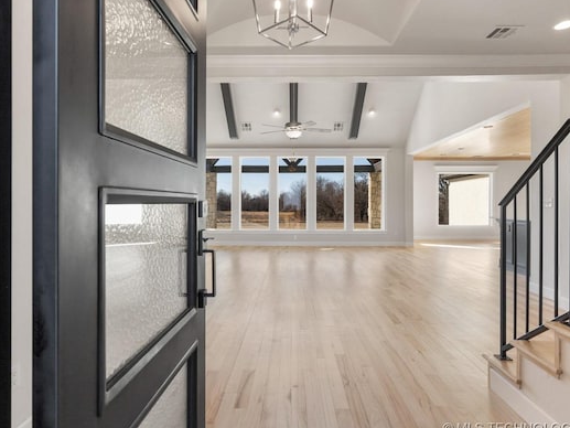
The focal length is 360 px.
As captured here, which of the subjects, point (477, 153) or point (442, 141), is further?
point (477, 153)

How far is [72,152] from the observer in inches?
21.9

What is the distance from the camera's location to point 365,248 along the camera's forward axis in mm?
9565

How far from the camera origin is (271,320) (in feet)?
12.0

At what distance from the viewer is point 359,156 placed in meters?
10.2

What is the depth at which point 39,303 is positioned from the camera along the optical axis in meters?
0.53

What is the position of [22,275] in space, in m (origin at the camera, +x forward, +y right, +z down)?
(0.86, -0.62, 0.14)

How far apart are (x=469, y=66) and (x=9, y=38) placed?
4775mm

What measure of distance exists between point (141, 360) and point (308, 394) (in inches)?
66.4

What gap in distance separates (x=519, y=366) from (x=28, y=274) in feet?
7.91

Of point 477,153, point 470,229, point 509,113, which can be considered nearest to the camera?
point 509,113

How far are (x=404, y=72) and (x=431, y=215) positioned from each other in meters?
8.47

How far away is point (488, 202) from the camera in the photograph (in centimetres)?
1179

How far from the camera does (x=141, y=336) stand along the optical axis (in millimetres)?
872

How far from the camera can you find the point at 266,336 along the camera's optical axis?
3.21 meters

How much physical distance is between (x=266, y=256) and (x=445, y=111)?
195 inches

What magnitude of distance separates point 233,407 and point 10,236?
75.9 inches

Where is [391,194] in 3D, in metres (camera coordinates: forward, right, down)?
(9.92, 2.99, -0.54)

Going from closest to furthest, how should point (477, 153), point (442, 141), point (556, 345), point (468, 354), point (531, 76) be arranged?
point (556, 345), point (468, 354), point (531, 76), point (442, 141), point (477, 153)

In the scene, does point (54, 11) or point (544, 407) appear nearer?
point (54, 11)

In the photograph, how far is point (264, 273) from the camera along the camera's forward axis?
6.22 metres

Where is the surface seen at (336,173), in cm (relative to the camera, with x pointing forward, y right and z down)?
(1034, 151, -117)

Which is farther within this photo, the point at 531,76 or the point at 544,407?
the point at 531,76
